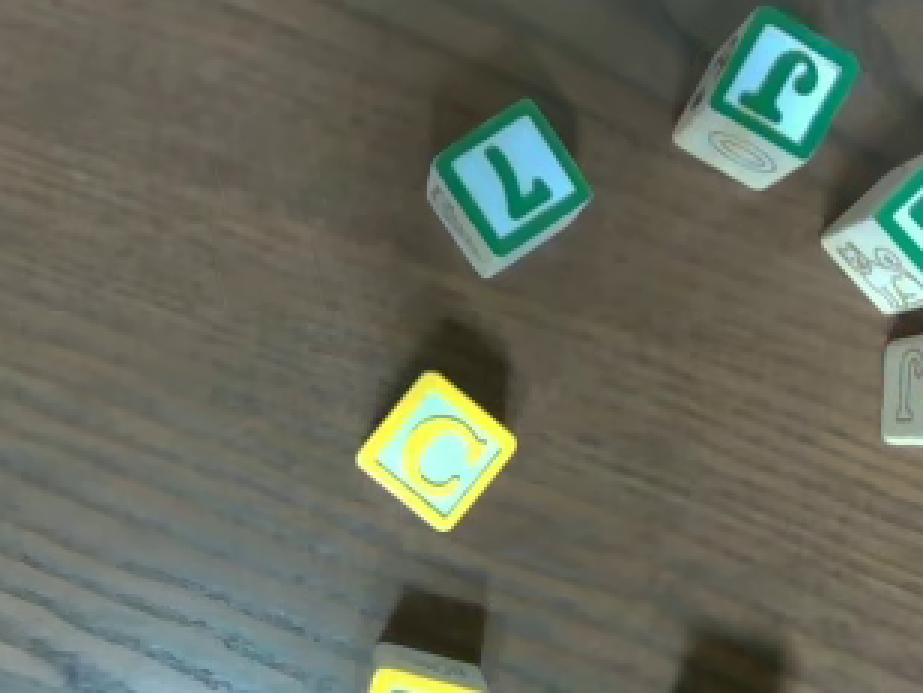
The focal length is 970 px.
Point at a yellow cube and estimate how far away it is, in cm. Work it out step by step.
Pixel: (440, 449)
Edge pixels: (390, 412), (482, 489)
Size in pixels = sqrt((482 - 390)^2 + (489 - 412)^2) = 120 px
Real size: about 3.0 cm
Distance = focal length * real size / size in pixels = 970 * 3.0 / 120 = 24.2 cm
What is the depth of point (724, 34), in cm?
27.3
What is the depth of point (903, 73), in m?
0.28
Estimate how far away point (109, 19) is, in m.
0.27
